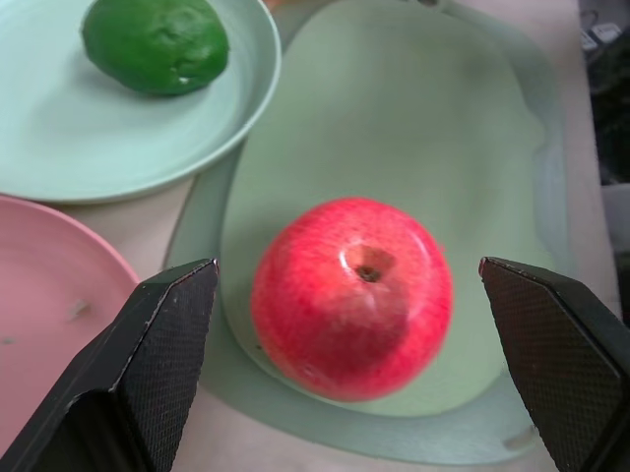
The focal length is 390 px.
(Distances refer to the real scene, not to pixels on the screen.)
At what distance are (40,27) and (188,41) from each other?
0.358 feet

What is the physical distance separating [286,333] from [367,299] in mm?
28

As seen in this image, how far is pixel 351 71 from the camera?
0.831ft

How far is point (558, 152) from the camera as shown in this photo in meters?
0.252

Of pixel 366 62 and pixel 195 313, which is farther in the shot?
pixel 366 62

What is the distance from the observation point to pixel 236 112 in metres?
0.219

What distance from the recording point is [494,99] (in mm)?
261

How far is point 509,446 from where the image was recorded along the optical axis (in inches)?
6.89

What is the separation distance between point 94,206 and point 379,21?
0.228 m

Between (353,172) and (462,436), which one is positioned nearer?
(462,436)

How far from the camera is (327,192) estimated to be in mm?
213

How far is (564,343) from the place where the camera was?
6.8 centimetres

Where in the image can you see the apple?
(352, 295)

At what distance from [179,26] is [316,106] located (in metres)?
0.087

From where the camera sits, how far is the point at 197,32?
19.8 cm

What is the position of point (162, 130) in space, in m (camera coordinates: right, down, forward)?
(-0.084, -0.060, 0.213)

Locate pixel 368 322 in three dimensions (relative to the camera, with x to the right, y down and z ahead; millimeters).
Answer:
(17, 26, 120)

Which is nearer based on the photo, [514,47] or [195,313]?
[195,313]
